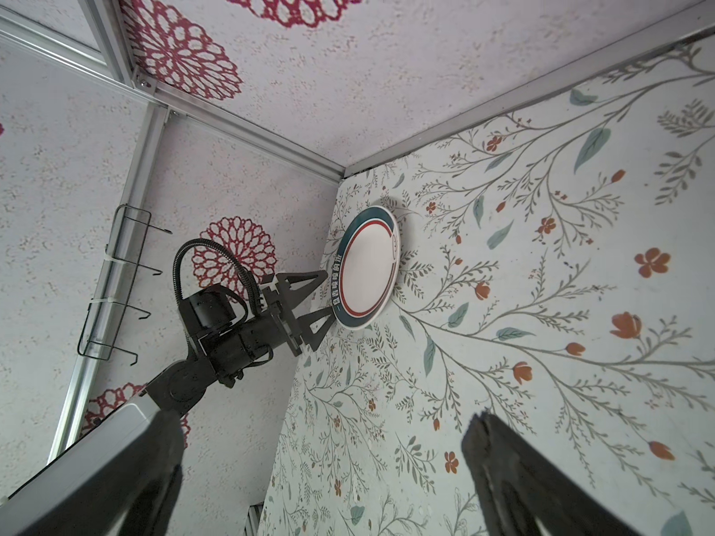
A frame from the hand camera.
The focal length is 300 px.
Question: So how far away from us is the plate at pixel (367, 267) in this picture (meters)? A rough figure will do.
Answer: Roughly 0.47 meters from the viewpoint.

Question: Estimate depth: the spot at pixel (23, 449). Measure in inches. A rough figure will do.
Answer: The spot at pixel (23, 449) sits about 18 inches away.

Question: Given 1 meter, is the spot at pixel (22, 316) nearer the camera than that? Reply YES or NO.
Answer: YES

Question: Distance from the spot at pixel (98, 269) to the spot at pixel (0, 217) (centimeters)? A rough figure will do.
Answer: It comes to 15 centimeters.

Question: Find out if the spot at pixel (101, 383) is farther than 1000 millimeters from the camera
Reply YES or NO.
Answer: NO

